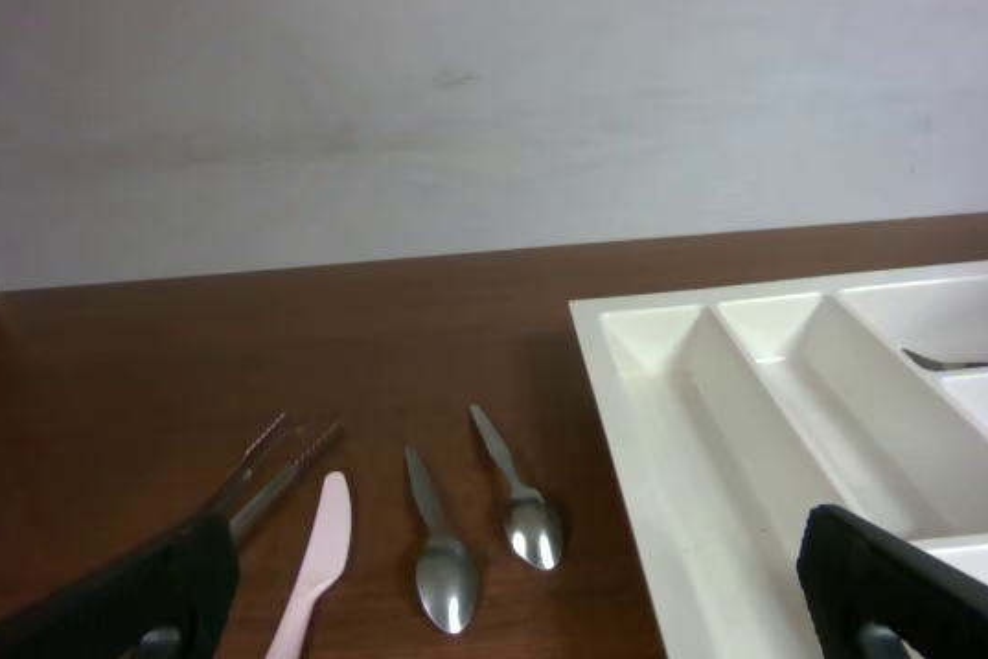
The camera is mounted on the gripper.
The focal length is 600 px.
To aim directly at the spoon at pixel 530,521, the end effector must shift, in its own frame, down.
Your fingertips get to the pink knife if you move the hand 4 inches to the left, 6 inches down and 6 inches forward.
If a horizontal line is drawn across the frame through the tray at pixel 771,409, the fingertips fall below it.
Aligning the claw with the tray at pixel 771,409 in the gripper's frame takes 5 inches to the right and 4 inches down.
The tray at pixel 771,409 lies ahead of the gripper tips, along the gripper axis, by 7 inches.
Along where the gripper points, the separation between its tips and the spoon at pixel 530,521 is 6 inches.
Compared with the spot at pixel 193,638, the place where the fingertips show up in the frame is higher.
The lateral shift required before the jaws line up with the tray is 5 inches to the right.
